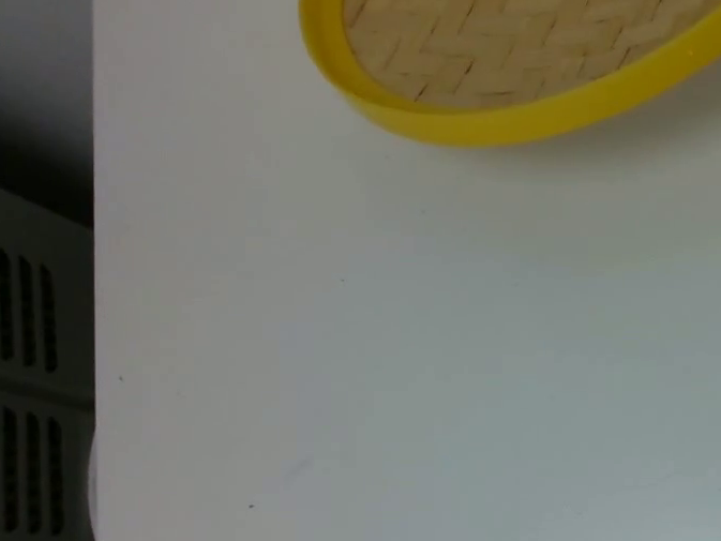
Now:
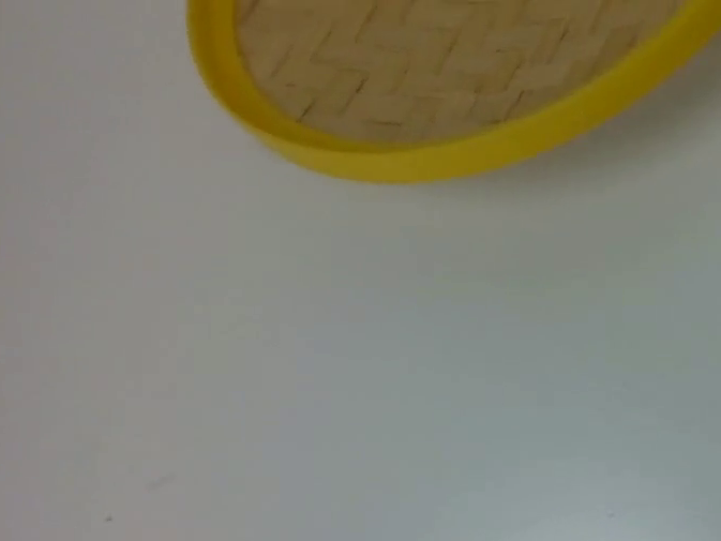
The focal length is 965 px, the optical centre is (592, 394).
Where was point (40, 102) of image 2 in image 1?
[168, 133]
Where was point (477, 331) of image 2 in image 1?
[591, 299]
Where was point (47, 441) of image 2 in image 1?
[185, 443]
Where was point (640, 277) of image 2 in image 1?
out of view
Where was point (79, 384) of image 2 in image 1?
[213, 386]
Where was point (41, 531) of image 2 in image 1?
[181, 529]
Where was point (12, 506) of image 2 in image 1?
[153, 507]
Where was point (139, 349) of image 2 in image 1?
[268, 348]
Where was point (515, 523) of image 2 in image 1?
[641, 482]
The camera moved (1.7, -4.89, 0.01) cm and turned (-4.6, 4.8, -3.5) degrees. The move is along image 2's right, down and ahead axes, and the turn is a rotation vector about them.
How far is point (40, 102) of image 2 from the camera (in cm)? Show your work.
Same point in image 1: (168, 133)
Lens distortion: small
With the camera's turn undone = (168, 133) rotated by (4.6, -4.8, 3.5) degrees = (75, 5)
Parallax in y = 5 - 102 = -97 px
Pixels from centre = 5 - 394 = -389 px
Depth = (focal length * move down - pixels from centre * move ahead) / parallax = (965 * (-4.89) - (-389) * 0.01) / (-97) = (-4718.85 - (-3.89)) / (-97) = -4714.96 / (-97) = 48.6 cm
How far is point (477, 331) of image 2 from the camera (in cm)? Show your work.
Same point in image 1: (591, 299)
Lens distortion: small
With the camera's turn undone = (591, 299) rotated by (4.6, -4.8, 3.5) degrees = (518, 217)
Parallax in y = 217 - 331 = -114 px
Pixels from centre = 217 - 394 = -177 px
Depth = (focal length * move down - pixels from centre * move ahead) / parallax = (965 * (-4.89) - (-177) * 0.01) / (-114) = (-4718.85 - (-1.77)) / (-114) = -4717.08 / (-114) = 41.4 cm
